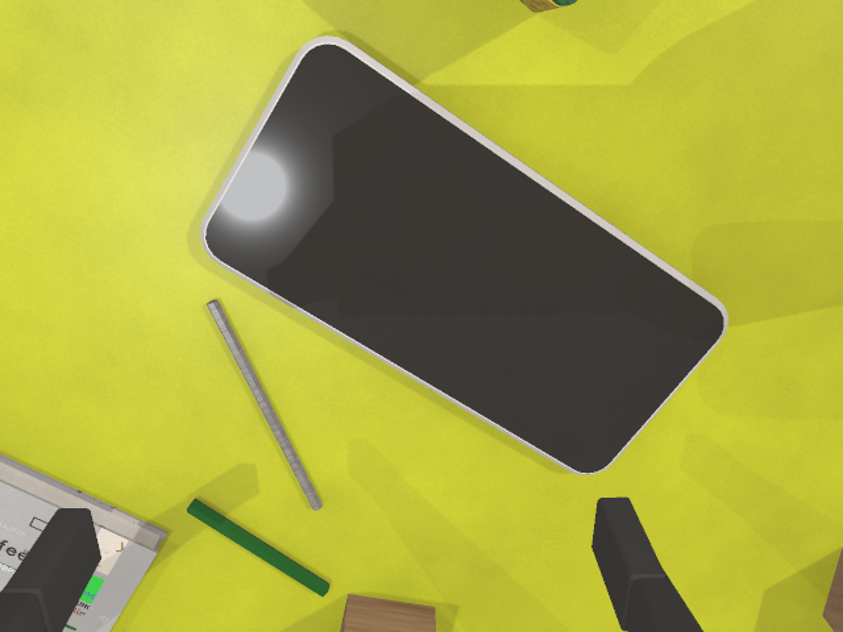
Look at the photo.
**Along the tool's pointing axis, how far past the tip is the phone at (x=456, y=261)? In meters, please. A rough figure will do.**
Approx. 0.09 meters.

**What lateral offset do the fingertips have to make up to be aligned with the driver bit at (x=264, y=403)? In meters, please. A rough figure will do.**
0.03 meters left.

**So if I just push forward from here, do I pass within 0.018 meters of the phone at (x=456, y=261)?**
Nope.

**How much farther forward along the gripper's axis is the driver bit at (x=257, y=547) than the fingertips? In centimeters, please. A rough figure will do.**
Approx. 9 centimeters.

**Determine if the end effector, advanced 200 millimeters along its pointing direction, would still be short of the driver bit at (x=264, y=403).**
Nope.

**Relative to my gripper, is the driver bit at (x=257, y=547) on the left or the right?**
Left.

